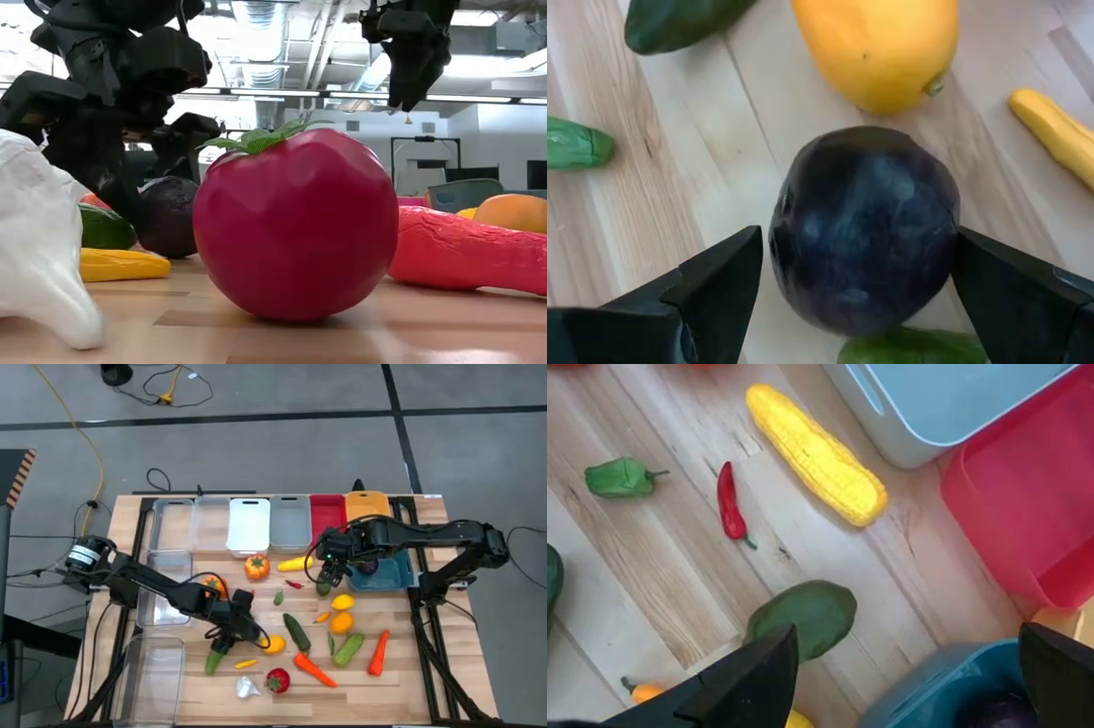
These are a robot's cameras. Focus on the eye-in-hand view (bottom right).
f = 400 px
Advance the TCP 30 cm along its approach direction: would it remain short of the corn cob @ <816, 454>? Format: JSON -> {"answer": false}
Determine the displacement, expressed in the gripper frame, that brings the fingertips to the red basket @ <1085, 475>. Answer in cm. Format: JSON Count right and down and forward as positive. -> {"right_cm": 16.4, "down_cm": -1.8, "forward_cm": 23.4}
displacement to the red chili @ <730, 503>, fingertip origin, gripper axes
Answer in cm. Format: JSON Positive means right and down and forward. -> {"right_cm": -10.7, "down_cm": -0.7, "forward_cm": 17.2}
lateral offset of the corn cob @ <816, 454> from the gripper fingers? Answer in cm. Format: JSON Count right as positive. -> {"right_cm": -4.7}
